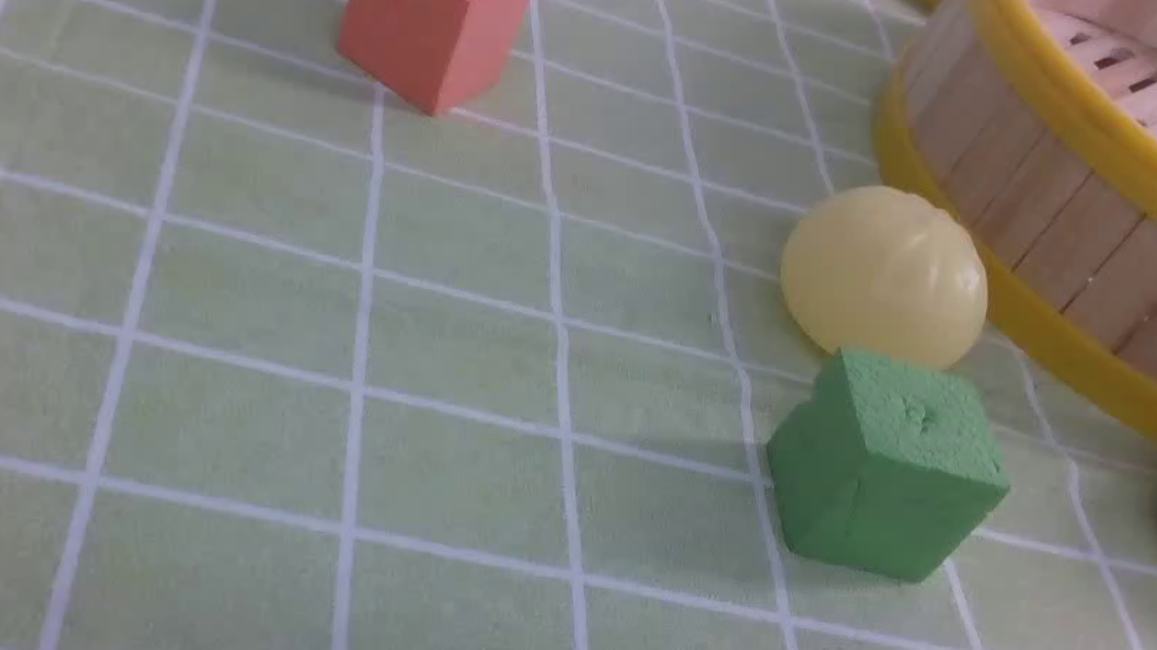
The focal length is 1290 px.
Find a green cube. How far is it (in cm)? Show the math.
Position in the image: (888, 463)
Edges: (771, 437), (1003, 499)
Size in pixels = sqrt((1003 - 771)^2 + (499 - 437)^2) = 240 px
True size ≈ 5.1 cm
Distance from the camera = focal length * true size / size in pixels = 1290 * 5.1 / 240 = 27.4 cm
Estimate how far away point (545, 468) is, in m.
0.269
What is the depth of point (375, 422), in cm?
26.1
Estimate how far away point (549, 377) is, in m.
0.289
